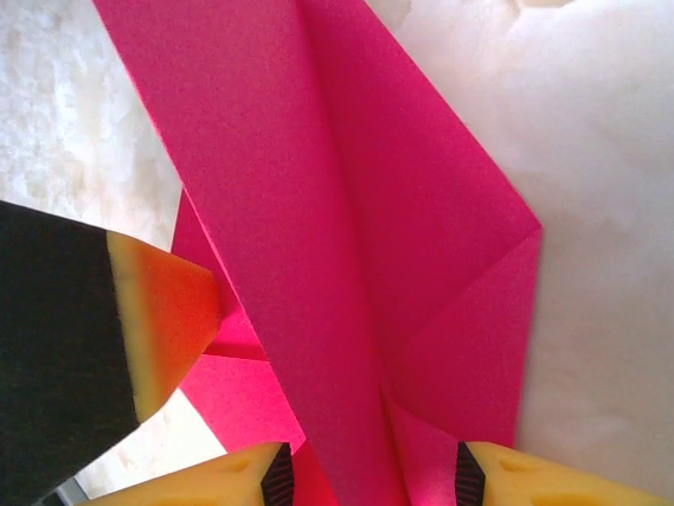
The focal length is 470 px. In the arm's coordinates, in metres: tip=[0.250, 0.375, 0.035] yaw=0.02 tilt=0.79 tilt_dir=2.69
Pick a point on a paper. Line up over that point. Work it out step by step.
Paper: pixel (373, 244)
Going straight down, the gripper lands at: (425, 436)
Gap right in the picture ≈ -0.012 m
Gap up in the picture ≈ 0.043 m
Picture right, in the arm's axes = (cos(yaw), sin(yaw)) = (cos(0.02), sin(0.02)) = (1.000, 0.020)
Picture up, in the arm's axes = (-sin(yaw), cos(yaw)) = (-0.020, 1.000)
Move = gap right × picture right + gap up × picture up = -0.012 × (1.000, 0.020) + 0.043 × (-0.020, 1.000) = (-0.013, 0.043) m
New position = tip + move = (0.250, 0.375) + (-0.013, 0.043) = (0.237, 0.418) m
Distance to move = √((-0.013)² + 0.043²) = 0.045 m
Lined up already (within 0.02 m)? 0.045 ≥ 0.02, so no
